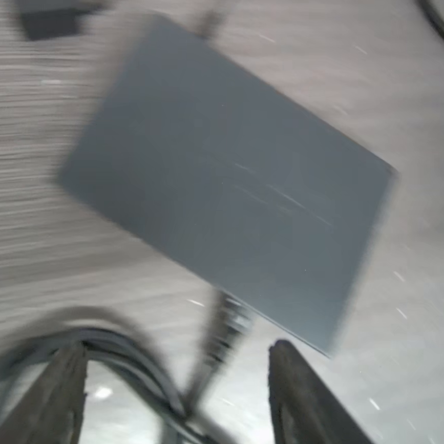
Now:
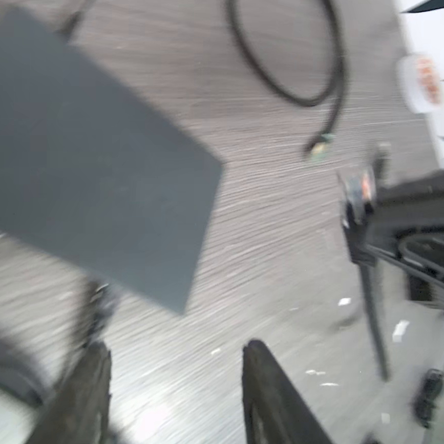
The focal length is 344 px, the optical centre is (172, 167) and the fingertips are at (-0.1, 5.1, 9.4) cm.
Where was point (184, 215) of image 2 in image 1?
[335, 233]
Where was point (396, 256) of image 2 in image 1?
out of view
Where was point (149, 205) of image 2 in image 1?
[291, 218]
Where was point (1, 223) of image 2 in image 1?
[137, 228]
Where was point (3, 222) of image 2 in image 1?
[139, 228]
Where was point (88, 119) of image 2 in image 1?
[225, 123]
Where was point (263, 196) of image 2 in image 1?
out of view
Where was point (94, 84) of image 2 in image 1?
[233, 86]
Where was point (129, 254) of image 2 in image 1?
[265, 273]
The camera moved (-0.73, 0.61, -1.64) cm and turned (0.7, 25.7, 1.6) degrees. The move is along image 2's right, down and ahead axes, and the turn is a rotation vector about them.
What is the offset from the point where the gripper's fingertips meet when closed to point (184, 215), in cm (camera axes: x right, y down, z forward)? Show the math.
In image 1: (335, 233)
Lens distortion: small
With the camera's turn undone = (335, 233) rotated by (-0.7, -25.7, -1.6) degrees = (172, 229)
Disparity in y = 229 - 215 = 14 px
Pixels from centre = 229 - 167 = 62 px
Depth = (focal length * move down - pixels from centre * move ahead) / disparity = (344 * 0.61 - 62 * (-1.64)) / 14 = (209.84 - (-101.68)) / 14 = 311.52 / 14 = 22.3 cm
Right of the camera ≈ 0.7 cm
Down from the camera ≈ 2.9 cm
From the fingertips = (right, down, depth) - fingertips = (0.7, 2.9, 22.3) - (-0.1, 5.1, 9.4) = (0.8, -2.2, 12.9) cm
If I closed now, would that point be between the fingertips? no
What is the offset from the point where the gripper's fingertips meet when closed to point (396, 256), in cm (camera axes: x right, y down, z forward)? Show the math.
In image 1: out of view, so can't triangulate
Estimated depth ≈ 12.9 cm
Right of the camera ≈ 8.4 cm
Down from the camera ≈ 3.1 cm
From the fingertips = (right, down, depth) - fingertips = (8.4, 3.1, 12.9) - (-0.1, 5.1, 9.4) = (8.5, -2.0, 3.5) cm
If I closed now, would that point be between the fingertips? no
